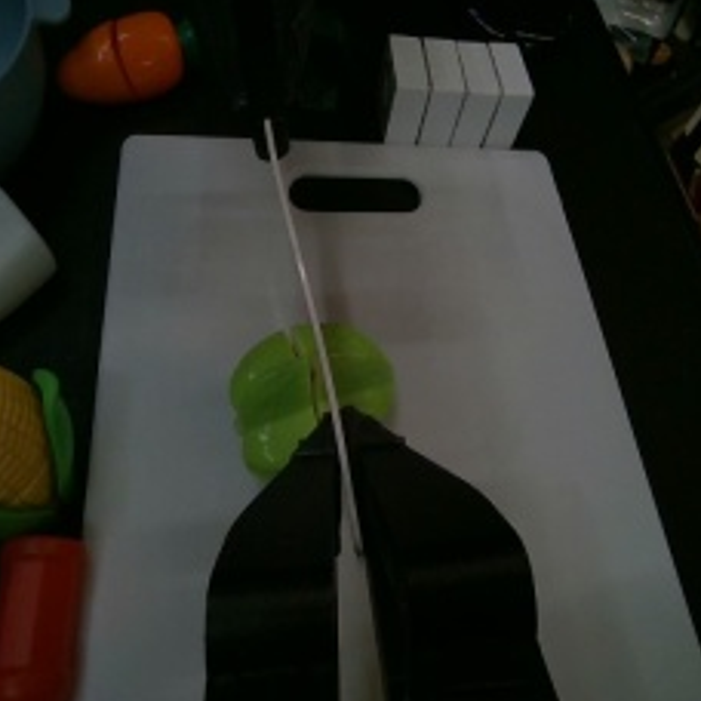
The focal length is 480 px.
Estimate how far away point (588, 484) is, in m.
0.250
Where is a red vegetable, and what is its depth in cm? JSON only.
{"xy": [35, 625], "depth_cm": 17.0}
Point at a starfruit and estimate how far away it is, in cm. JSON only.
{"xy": [275, 404], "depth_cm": 20.4}
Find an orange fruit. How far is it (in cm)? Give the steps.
Pixel: (127, 59)
Endpoints: (58, 77), (181, 46)
Apparent size = √((181 − 58)² + (77 − 46)²) = 127 px
Physical size ≈ 7.1 cm
Distance = focal length × physical size / apparent size = 480 × 7.1 / 127 = 26.8 cm
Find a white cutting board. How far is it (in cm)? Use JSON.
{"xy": [530, 428], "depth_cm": 25.7}
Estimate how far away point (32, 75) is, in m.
0.244
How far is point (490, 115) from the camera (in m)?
0.315
